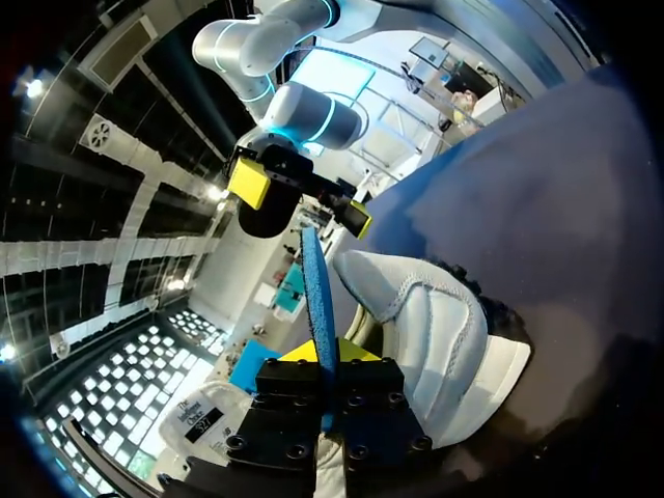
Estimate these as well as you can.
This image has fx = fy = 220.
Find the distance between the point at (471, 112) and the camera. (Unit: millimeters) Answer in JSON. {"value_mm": 1459}
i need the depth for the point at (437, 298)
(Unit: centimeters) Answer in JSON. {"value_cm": 9.0}
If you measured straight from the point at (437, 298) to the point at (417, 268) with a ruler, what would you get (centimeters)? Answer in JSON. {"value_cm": 1.8}
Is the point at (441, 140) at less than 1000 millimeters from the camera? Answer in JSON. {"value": false}
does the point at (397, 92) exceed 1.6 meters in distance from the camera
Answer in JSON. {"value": true}
